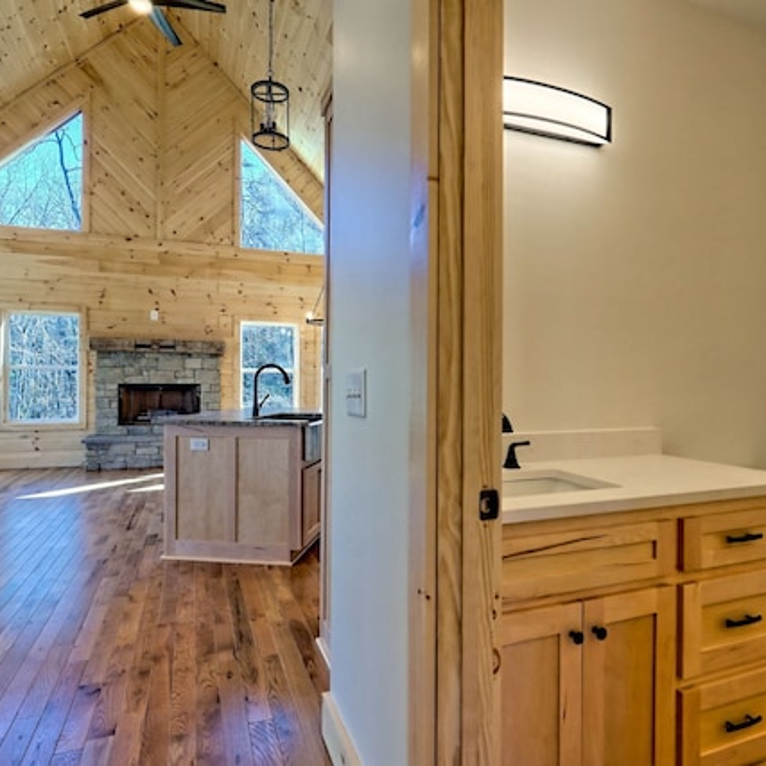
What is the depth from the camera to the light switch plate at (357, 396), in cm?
132.8
